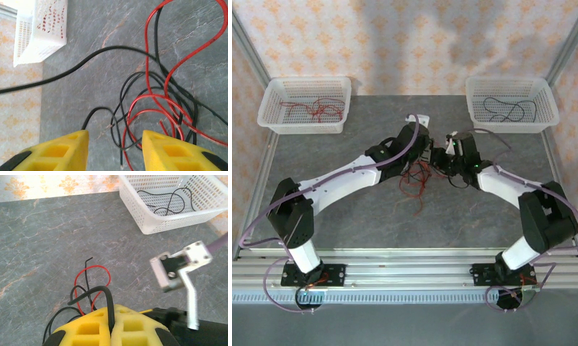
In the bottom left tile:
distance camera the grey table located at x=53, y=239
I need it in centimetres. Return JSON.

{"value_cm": 36.6}

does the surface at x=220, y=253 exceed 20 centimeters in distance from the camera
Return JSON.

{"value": true}

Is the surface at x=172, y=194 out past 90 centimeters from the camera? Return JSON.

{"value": false}

